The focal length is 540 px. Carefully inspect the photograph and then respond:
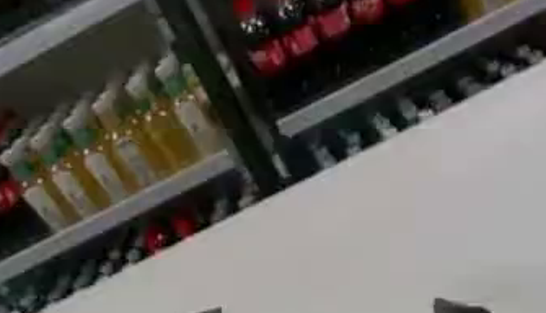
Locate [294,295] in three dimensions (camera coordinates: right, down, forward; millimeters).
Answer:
(17, 109, 417)

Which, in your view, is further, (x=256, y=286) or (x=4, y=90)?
(x=4, y=90)

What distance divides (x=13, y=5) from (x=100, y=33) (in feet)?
0.828

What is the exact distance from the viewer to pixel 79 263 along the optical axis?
4.598ft

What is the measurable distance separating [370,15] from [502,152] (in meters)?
0.648

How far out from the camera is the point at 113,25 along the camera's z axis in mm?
1323

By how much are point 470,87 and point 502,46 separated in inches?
6.69

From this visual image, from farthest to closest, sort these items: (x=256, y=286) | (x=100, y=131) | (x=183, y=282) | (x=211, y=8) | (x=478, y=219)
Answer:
(x=100, y=131), (x=211, y=8), (x=183, y=282), (x=256, y=286), (x=478, y=219)

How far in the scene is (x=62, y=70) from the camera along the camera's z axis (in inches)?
53.36

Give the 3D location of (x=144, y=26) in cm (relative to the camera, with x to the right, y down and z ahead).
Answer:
(-29.8, -29.9, 132.2)

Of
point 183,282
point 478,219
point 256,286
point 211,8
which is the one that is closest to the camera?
point 478,219

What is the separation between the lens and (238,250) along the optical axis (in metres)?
0.532

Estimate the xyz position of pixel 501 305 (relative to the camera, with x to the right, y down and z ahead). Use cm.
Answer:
(13.5, 8.8, 30.2)

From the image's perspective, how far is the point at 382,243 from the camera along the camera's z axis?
0.422m

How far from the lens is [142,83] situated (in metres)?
1.108

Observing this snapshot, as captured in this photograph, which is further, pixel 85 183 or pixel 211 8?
pixel 85 183

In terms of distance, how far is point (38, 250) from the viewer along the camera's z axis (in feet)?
3.810

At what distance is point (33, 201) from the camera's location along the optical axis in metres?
1.148

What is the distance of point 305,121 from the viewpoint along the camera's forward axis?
1081mm

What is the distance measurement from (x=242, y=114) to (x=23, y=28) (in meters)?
0.462

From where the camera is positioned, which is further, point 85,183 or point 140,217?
point 140,217

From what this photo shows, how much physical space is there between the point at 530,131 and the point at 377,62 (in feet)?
2.078

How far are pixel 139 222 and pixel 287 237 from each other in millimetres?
934
